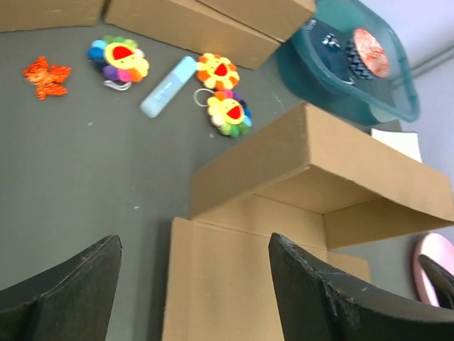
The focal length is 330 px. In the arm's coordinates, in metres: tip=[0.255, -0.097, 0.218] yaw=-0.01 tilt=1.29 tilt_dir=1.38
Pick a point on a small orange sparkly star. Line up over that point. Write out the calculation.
Small orange sparkly star: pixel (47, 81)
Spot straight below the gripper: (83, 286)
Error right in the image ~ -0.067 m
Error up in the image ~ 0.205 m
Image right, in the arm's axes = (cos(yaw), sin(yaw)) = (cos(-0.01), sin(-0.01)) = (1.000, -0.010)
Image up, in the arm's axes = (-sin(yaw), cos(yaw)) = (0.010, 1.000)
Move = error right * image right + error up * image up = -0.067 * (1.000, -0.010) + 0.205 * (0.010, 1.000) = (-0.065, 0.206) m
New position = tip + move = (0.255, -0.097) + (-0.065, 0.206) = (0.190, 0.109) m
Length of the move = sqrt((-0.065)**2 + 0.206**2) = 0.216 m
Lined up before moving (within 0.02 m)? 0.216 >= 0.02, so no
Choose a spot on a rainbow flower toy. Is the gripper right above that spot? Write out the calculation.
Rainbow flower toy: pixel (116, 56)
Spot straight below the gripper: (83, 286)
Error right in the image ~ -0.002 m
Error up in the image ~ 0.263 m
Image right, in the arm's axes = (cos(yaw), sin(yaw)) = (cos(-0.01), sin(-0.01)) = (1.000, -0.010)
Image up, in the arm's axes = (-sin(yaw), cos(yaw)) = (0.010, 1.000)
Move = error right * image right + error up * image up = -0.002 * (1.000, -0.010) + 0.263 * (0.010, 1.000) = (0.001, 0.263) m
New position = tip + move = (0.255, -0.097) + (0.001, 0.263) = (0.256, 0.166) m
Length of the move = sqrt(0.001**2 + 0.263**2) = 0.263 m
Lined up (within 0.02 m)? 0.263 >= 0.02, so no
